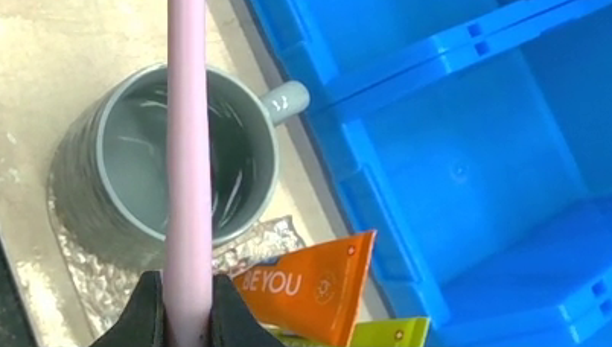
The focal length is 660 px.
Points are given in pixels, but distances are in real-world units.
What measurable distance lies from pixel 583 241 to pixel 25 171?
346 millimetres

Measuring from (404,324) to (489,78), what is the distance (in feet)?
0.99

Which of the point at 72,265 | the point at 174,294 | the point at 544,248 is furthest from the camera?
the point at 544,248

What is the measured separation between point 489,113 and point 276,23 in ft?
0.65

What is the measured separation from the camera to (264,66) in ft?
1.42

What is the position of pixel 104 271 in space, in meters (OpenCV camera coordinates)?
(-0.112, 0.055, 0.359)

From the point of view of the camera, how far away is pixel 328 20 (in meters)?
0.46

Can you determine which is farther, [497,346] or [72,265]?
[497,346]

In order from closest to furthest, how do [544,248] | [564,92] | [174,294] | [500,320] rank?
[174,294] → [500,320] → [544,248] → [564,92]

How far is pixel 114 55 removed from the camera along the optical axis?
1.266 ft

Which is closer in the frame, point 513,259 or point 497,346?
point 497,346

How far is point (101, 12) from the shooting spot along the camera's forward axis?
1.265ft

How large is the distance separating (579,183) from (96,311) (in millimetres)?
384

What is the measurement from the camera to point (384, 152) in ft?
1.53

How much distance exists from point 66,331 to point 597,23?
409 mm

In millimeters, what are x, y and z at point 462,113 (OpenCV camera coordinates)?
(112, -45, 507)

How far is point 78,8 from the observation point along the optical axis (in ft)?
1.24

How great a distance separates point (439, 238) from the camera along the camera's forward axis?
18.72 inches

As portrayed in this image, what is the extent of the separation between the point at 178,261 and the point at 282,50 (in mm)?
305

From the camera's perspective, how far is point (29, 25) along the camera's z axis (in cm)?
36.3

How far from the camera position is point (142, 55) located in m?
0.39

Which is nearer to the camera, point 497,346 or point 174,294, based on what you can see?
point 174,294

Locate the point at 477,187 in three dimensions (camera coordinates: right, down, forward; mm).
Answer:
(120, 9, 502)
